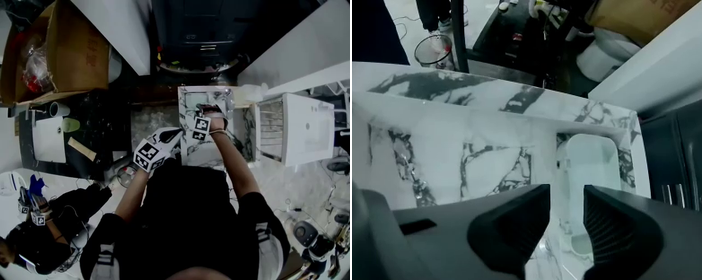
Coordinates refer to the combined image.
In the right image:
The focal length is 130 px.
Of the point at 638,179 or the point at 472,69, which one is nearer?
the point at 638,179

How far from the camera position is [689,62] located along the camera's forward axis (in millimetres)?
182

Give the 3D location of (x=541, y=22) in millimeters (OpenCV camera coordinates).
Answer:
(49, -797, 736)

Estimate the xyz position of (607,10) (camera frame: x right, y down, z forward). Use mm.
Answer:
(246, -451, 282)

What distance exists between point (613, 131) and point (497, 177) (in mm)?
213

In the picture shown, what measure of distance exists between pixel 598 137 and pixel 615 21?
0.514m

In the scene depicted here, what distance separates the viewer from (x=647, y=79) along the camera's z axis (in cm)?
32.7

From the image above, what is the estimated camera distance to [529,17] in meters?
0.726

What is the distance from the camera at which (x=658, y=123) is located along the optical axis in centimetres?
31.7

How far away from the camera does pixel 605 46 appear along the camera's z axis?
53.4 cm

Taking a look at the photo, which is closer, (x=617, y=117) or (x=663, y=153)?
(x=617, y=117)

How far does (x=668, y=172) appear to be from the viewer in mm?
261

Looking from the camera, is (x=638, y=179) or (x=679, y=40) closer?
(x=638, y=179)

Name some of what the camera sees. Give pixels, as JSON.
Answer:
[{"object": "soap dish", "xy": [592, 155]}]

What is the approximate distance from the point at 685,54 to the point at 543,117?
1.635ft

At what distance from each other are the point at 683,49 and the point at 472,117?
0.581 metres

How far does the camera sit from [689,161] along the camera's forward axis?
0.644 feet

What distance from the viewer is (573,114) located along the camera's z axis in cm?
12.1
